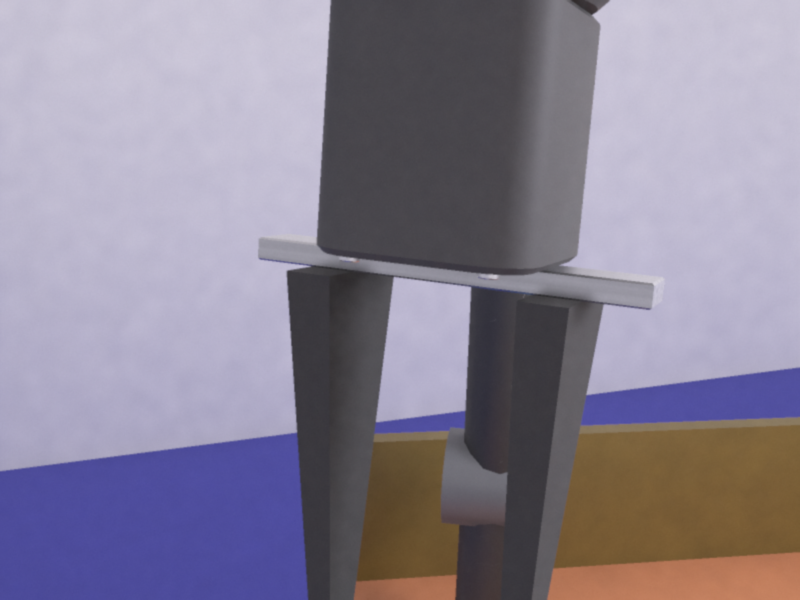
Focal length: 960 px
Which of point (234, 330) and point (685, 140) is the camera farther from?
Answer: point (685, 140)
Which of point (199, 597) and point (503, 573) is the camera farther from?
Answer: point (199, 597)
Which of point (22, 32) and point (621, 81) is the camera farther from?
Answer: point (621, 81)
